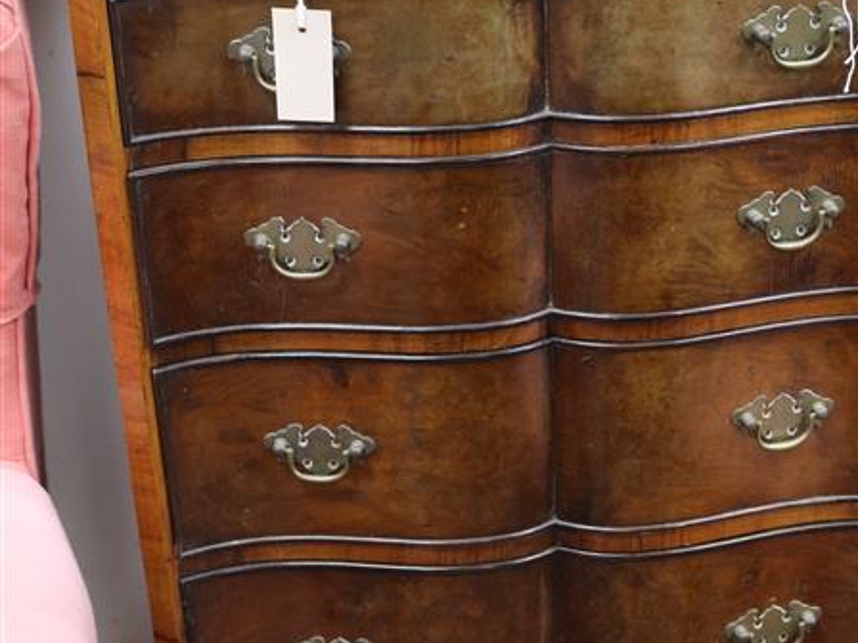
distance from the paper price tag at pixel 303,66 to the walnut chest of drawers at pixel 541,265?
Around 0.23 m
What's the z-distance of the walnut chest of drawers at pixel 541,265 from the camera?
Around 1.90 m
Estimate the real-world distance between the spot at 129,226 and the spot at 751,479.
Around 0.49 m
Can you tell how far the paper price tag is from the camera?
Around 1.80 m
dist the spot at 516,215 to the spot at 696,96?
Around 0.15 m
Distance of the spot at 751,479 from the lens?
Around 1.98 m
